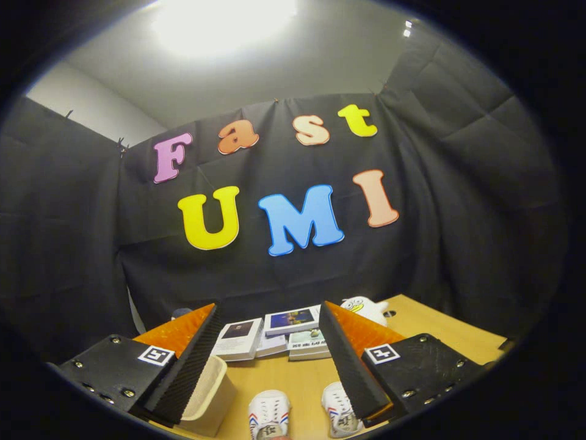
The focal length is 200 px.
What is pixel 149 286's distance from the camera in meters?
0.87

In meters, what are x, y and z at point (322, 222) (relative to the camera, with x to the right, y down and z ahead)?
(0.142, 0.014, 0.947)

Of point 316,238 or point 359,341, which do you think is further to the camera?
point 316,238

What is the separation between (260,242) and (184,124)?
1030 millimetres

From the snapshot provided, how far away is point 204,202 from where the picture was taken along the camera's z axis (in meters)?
0.96

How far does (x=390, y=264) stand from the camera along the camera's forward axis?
89.9 cm

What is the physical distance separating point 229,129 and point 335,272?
107.9 centimetres

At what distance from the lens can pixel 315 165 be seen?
0.99 m

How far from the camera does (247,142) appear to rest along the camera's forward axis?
1.02m

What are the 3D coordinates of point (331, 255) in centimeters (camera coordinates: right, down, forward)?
(18.4, 18.9, 92.7)

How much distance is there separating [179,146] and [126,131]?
1065 mm

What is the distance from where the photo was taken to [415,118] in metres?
0.82

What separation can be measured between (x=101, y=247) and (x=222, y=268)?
28.75 inches

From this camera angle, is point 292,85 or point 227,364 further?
point 292,85

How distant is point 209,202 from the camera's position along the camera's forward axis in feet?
3.17

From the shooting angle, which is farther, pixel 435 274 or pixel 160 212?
pixel 160 212

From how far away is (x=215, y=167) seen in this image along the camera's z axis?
3.293ft

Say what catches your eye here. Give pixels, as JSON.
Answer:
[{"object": "wooden table", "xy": [448, 333]}, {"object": "cream-coloured storage box", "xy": [210, 391]}]
